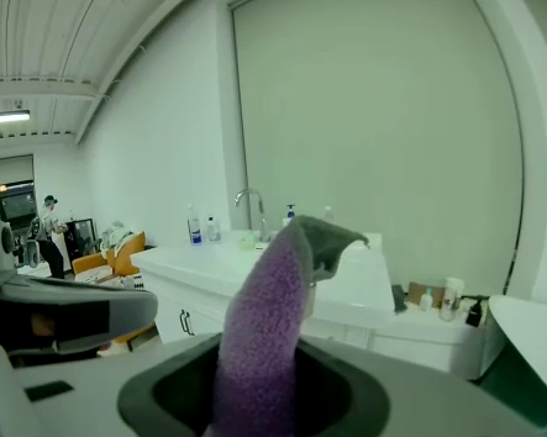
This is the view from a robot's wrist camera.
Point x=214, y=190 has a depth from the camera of 1061 mm.
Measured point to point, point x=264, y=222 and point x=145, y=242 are 1372 mm apart.
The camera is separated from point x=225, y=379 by 64 mm.
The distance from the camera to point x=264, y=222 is 836 mm.
